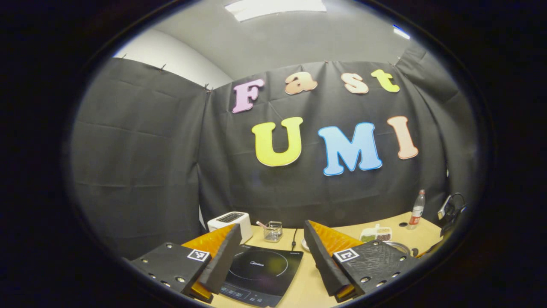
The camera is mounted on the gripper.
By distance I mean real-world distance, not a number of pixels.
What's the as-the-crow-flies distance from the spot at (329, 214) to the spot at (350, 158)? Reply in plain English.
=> Roughly 397 millimeters.
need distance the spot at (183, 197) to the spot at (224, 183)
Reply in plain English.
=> ~346 millimeters
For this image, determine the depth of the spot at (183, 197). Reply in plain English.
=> Somewhere near 799 millimeters.
